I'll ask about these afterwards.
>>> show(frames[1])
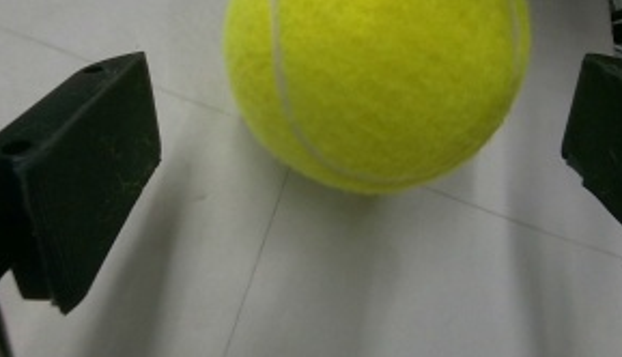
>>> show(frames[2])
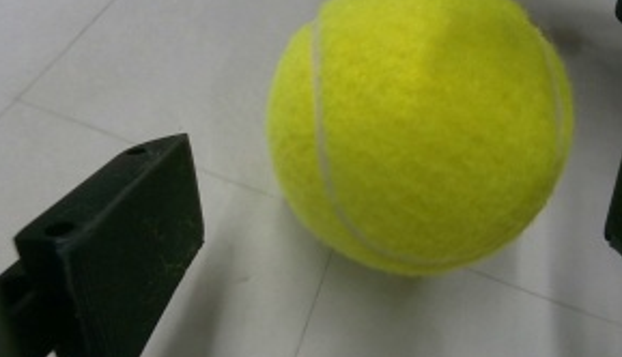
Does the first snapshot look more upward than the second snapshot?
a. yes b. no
b.
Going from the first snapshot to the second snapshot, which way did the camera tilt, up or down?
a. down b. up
b.
